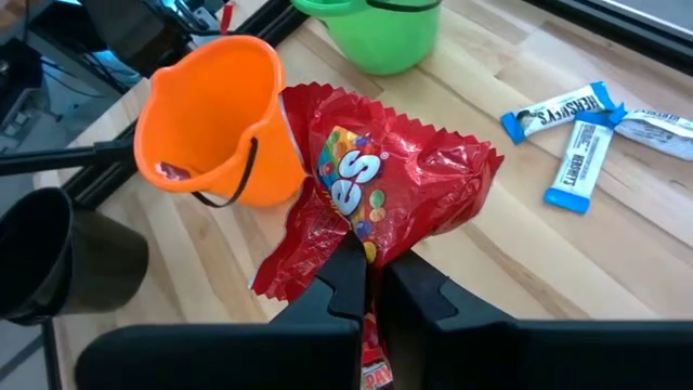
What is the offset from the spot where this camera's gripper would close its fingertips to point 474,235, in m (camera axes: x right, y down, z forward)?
(0.109, 0.020, 0.217)

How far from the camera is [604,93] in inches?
12.83

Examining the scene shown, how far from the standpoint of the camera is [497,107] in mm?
366

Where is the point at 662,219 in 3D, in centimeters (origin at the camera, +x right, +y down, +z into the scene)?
(25.2, 2.1, 27.8)

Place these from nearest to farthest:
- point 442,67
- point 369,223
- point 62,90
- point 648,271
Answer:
1. point 369,223
2. point 648,271
3. point 442,67
4. point 62,90

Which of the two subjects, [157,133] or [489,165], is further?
[157,133]

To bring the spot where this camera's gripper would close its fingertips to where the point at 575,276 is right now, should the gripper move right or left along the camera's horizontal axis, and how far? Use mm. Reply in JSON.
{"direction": "right", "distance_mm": 177}

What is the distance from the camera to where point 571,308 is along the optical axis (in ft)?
0.91

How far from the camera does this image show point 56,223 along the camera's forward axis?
44.3 centimetres

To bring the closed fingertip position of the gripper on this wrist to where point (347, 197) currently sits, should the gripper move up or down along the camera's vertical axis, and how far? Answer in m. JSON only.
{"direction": "up", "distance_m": 0.017}

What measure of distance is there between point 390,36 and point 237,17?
35.9 cm

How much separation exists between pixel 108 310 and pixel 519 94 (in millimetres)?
547

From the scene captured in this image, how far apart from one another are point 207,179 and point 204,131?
14.0 cm

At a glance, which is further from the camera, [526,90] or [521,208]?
[526,90]

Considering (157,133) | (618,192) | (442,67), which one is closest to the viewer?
(618,192)

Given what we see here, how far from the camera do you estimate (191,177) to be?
1.227ft

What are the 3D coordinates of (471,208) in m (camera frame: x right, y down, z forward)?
(0.032, 0.004, 0.088)

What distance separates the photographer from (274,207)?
42.1 cm

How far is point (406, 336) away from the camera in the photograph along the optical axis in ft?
0.23

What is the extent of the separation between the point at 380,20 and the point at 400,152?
27.8 cm

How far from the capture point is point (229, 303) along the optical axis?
393 mm

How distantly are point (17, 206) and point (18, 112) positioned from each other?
67.98 inches

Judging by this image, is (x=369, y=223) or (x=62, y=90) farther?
(x=62, y=90)

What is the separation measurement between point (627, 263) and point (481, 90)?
0.693ft

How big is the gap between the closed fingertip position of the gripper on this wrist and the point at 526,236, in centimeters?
25.0

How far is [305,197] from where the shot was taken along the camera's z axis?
0.11m

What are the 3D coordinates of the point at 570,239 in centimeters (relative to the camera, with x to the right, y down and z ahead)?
(19.0, 3.9, 29.6)
